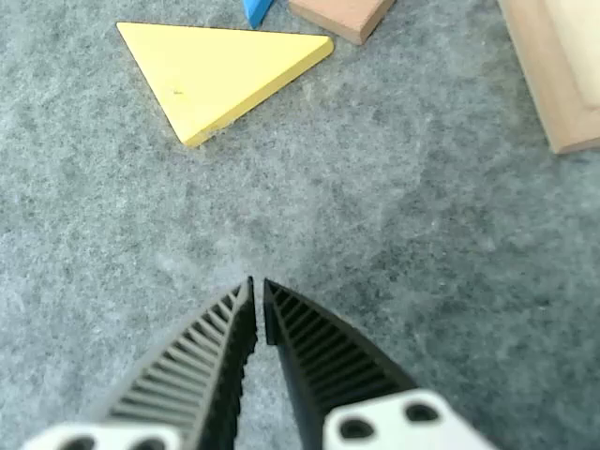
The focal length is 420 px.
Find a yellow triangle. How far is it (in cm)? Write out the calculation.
Location: (217, 71)
Opposite edges: (218, 131), (225, 29)
Span in the image = sqrt((225 - 218)^2 + (131 - 29)^2) = 102 px
Real span: about 3.8 cm
Distance from the camera = focal length * real span / span in the image = 420 * 3.8 / 102 = 15.6 cm
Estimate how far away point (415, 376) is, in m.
0.129
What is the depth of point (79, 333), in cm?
16.1
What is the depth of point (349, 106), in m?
0.148
